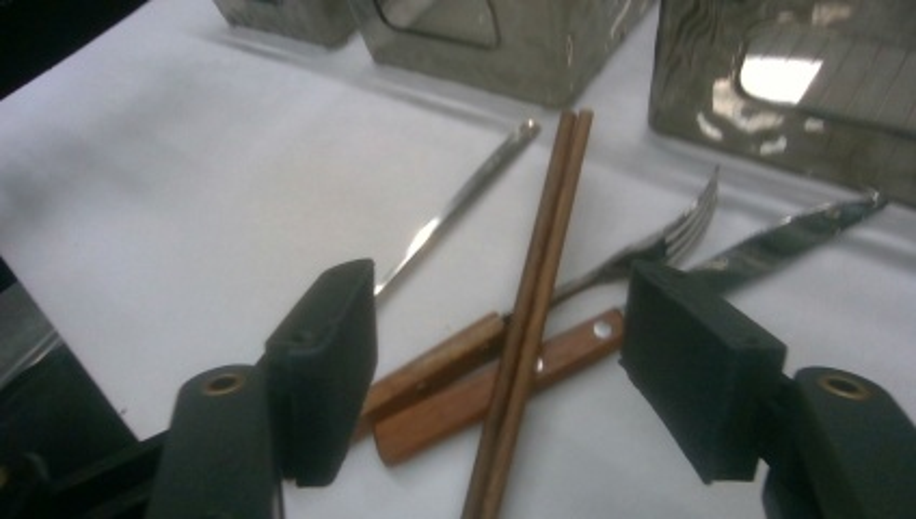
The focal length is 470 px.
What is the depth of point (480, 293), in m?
0.198
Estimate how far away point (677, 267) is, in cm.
18.2
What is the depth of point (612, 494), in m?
0.147
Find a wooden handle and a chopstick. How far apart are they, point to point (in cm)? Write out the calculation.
Wooden handle: at (469, 349), depth: about 17.0 cm
Chopstick: at (558, 197), depth: about 19.0 cm
Difference in the image plane: about 6.8 cm
Depth difference = 19.0 - 17.0 = 2.0 cm
Total distance = sqrt(difference in the image plane^2 + depth difference^2) = sqrt(6.8^2 + 2.0^2) = 7.1 cm
